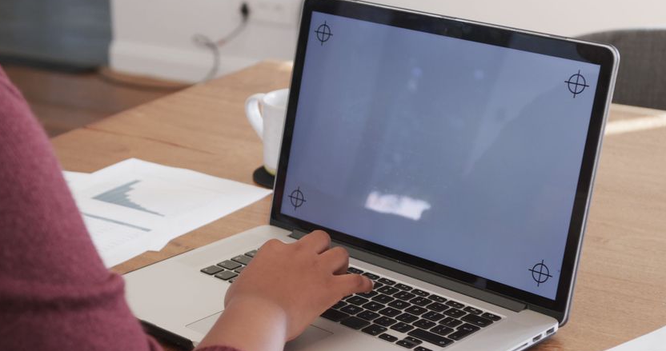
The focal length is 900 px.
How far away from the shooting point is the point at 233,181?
1.19 m

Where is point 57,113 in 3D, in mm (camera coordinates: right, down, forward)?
(-1098, -245, 3596)

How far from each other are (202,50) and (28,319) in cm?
345

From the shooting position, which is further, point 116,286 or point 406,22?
point 406,22

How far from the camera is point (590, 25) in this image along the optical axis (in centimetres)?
304

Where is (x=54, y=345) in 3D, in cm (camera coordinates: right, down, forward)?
(-15, 9, 48)

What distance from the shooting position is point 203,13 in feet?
12.4

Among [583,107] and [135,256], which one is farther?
[135,256]

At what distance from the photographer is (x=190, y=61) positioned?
3.87 metres

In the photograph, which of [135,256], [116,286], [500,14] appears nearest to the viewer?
[116,286]

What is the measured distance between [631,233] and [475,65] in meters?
0.32

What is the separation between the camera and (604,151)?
128cm

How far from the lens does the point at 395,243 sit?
90 cm

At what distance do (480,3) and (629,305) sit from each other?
8.00 feet

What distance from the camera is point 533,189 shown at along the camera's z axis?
2.67 feet

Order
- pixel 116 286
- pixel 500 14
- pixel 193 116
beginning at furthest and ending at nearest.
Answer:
1. pixel 500 14
2. pixel 193 116
3. pixel 116 286

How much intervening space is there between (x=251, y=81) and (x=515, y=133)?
849 mm

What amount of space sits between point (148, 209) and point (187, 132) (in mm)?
285

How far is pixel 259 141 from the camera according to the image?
4.33ft

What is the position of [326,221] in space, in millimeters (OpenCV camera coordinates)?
(-7, 50, 961)

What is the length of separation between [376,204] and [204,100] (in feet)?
2.20

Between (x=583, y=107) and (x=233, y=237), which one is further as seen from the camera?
(x=233, y=237)

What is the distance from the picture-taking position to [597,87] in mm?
781
